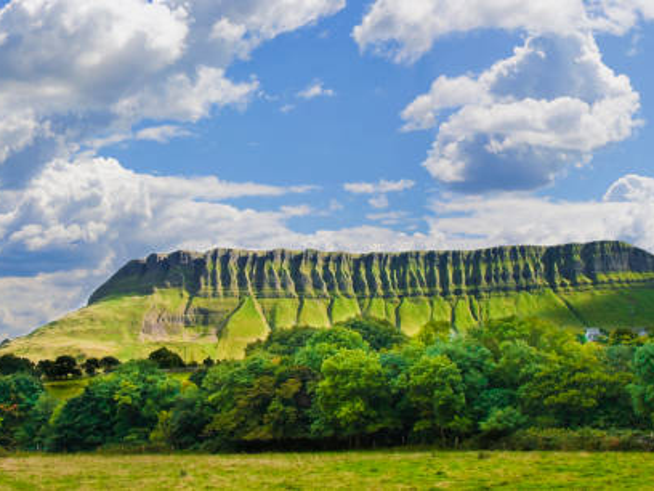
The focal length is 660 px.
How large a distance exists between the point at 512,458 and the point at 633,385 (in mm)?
17749

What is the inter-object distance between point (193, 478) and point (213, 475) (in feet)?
7.49

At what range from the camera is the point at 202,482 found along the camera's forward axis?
160 feet

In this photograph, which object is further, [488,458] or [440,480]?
[488,458]

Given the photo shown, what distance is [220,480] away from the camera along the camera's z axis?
49442 mm

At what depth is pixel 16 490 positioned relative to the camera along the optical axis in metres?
46.5

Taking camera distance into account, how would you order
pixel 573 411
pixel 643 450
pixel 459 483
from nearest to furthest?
pixel 459 483, pixel 643 450, pixel 573 411

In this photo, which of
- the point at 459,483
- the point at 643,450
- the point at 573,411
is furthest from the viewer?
the point at 573,411

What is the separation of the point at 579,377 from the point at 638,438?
15447mm

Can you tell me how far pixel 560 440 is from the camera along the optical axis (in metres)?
62.3

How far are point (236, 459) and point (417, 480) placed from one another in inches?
1048

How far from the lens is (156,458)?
243ft

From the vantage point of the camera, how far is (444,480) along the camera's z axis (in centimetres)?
4515

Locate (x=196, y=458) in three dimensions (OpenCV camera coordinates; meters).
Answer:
(-14.00, 22.86, 71.79)

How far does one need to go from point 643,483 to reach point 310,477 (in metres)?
22.9

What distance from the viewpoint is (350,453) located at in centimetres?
7170

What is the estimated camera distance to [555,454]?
56666 mm

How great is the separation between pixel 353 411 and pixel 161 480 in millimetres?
33071

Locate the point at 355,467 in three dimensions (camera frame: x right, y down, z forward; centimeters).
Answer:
(235, 1827, 5439)

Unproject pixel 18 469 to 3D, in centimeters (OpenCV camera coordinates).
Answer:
(-2740, 1991, 6000)

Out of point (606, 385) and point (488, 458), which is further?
point (606, 385)

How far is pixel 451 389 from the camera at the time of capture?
77107mm

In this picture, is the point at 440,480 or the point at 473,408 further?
the point at 473,408
